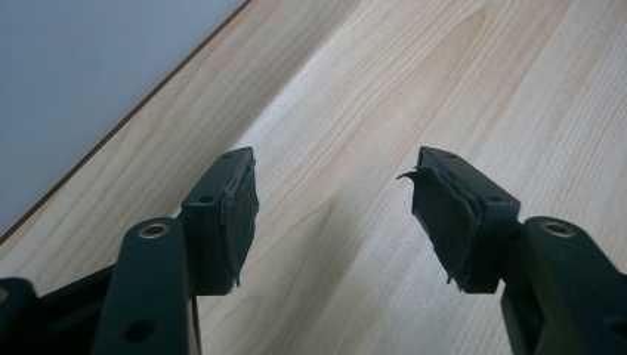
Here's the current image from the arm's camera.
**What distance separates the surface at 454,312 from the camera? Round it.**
13 cm.

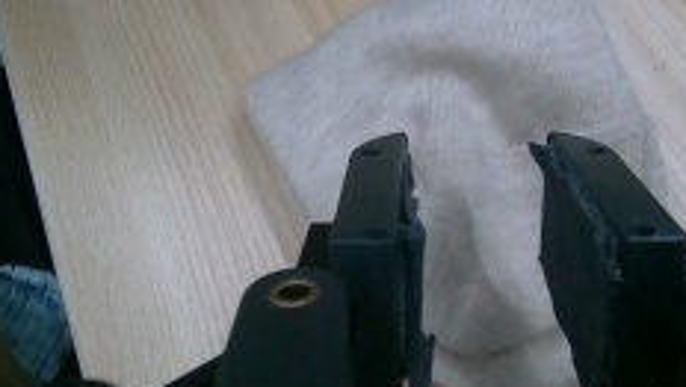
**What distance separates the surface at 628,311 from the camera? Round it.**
7 cm.

